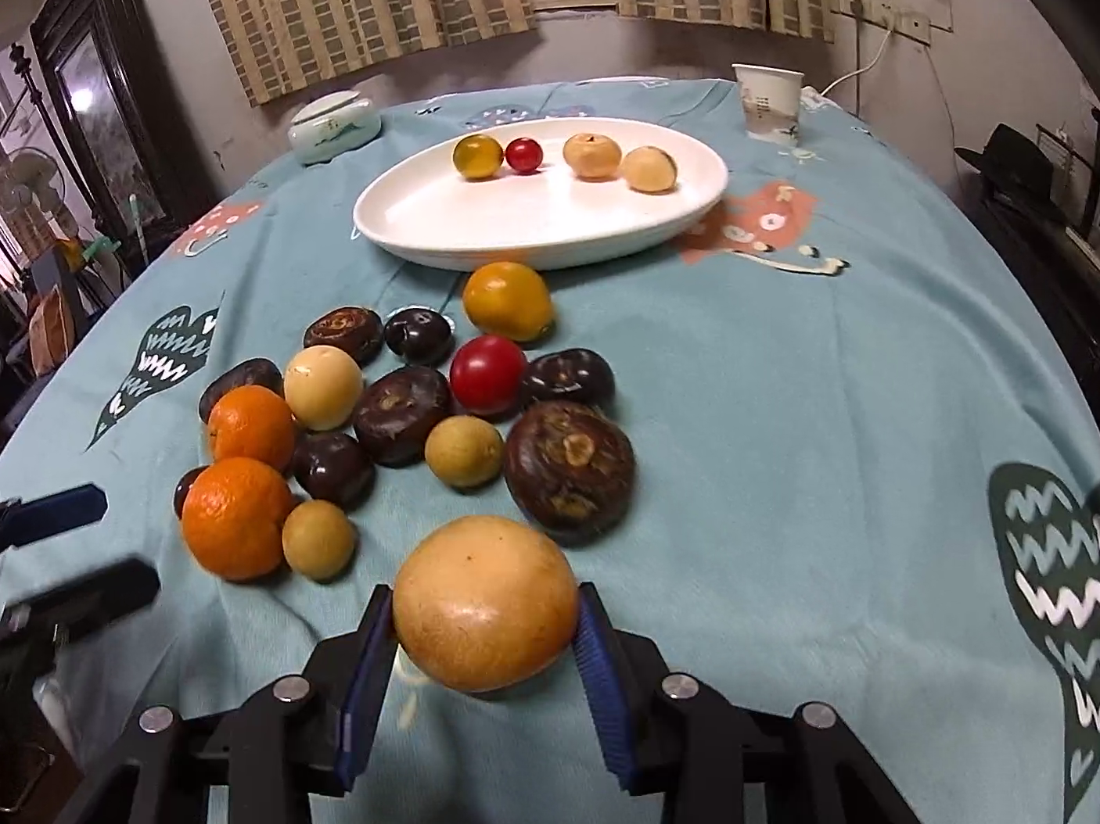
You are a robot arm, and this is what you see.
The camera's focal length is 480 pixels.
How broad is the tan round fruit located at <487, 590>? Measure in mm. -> 43 mm
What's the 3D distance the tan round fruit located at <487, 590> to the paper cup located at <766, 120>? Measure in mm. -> 485 mm
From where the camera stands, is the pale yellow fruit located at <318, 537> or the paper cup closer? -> the pale yellow fruit
